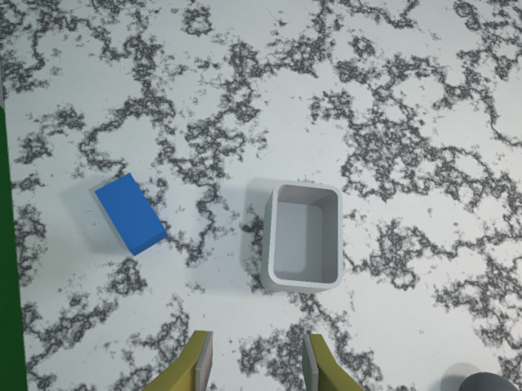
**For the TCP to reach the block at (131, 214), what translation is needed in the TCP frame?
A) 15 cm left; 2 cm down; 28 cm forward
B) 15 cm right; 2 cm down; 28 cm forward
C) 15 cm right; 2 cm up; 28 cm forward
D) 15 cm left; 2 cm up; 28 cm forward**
D) 15 cm left; 2 cm up; 28 cm forward

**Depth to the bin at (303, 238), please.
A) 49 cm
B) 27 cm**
A) 49 cm

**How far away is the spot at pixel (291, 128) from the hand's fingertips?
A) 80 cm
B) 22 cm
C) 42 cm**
C) 42 cm

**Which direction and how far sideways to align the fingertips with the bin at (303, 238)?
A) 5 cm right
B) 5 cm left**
A) 5 cm right

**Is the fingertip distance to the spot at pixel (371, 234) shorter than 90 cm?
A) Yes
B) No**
A) Yes

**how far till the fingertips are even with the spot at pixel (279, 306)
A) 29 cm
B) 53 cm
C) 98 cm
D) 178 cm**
A) 29 cm

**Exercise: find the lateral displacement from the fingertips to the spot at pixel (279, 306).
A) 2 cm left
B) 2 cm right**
B) 2 cm right

